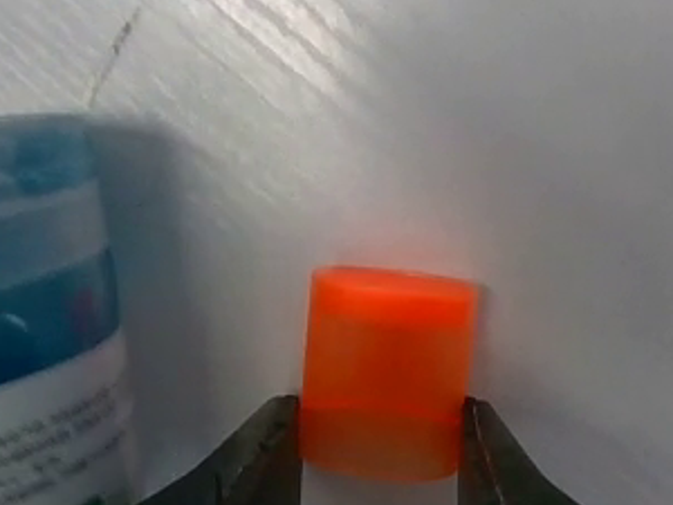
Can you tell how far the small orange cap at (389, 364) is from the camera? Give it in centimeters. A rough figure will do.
Roughly 14 cm
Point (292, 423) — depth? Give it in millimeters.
Roughly 137 mm
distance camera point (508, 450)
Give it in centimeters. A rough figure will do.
Roughly 11 cm
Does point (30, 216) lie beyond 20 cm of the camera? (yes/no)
No
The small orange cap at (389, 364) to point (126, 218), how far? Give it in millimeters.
Roughly 49 mm
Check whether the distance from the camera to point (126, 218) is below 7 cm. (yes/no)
No
